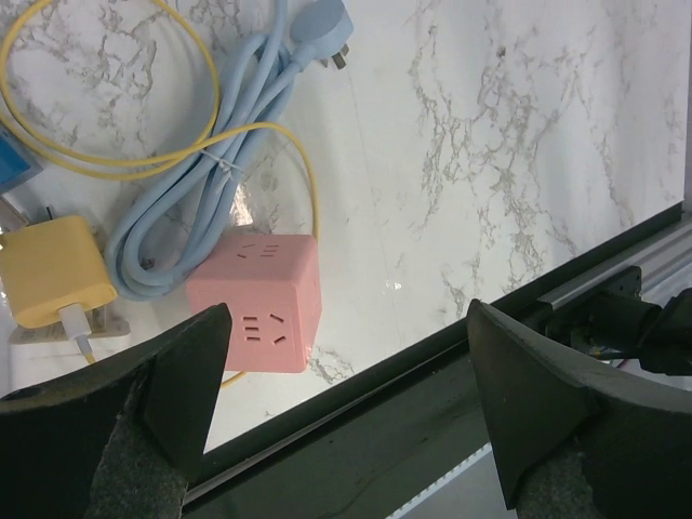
Input: Scanning the image column by column from left to right, which do you reach first, the pink cube at (x=265, y=275) or the blue cube socket?
Output: the blue cube socket
Input: A speaker who always confuses left and right asks for 'the right one' of the pink cube at (x=265, y=275) and the yellow plug in this picture. Which do they actually want, the yellow plug or the pink cube at (x=265, y=275)?
Output: the yellow plug
Input: When the yellow plug is dragged toward the photo's centre, which side of it leads, left or right?
Output: right
